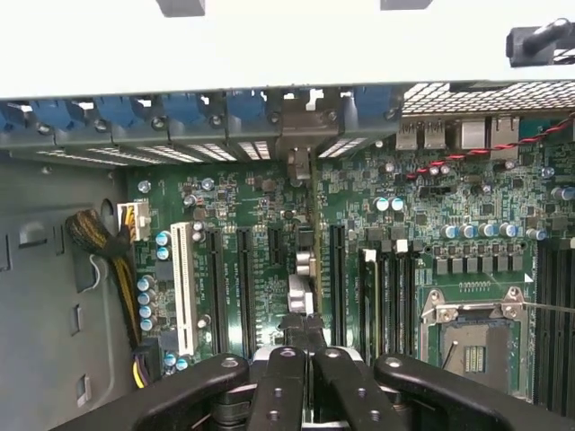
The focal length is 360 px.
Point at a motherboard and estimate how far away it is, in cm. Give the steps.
Pixel: (418, 264)
Edge pixels: (139, 285), (538, 265)
Apparent size = sqrt((538 - 139)^2 + (285 - 265)^2) = 400 px
Physical size ≈ 27.1 cm
Distance from the camera = focal length * physical size / apparent size = 360 * 27.1 / 400 = 24.4 cm
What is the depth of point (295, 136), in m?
0.124
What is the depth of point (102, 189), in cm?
21.1
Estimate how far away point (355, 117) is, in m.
0.123
